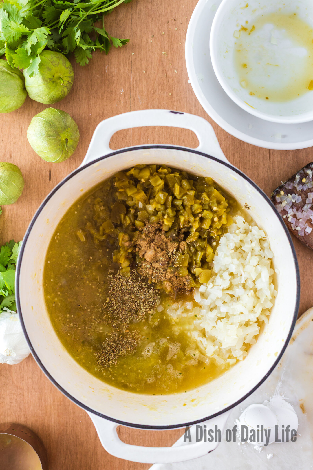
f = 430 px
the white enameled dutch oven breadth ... 10.5 in
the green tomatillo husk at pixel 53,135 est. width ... 1.9 in
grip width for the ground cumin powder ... 2.1 in
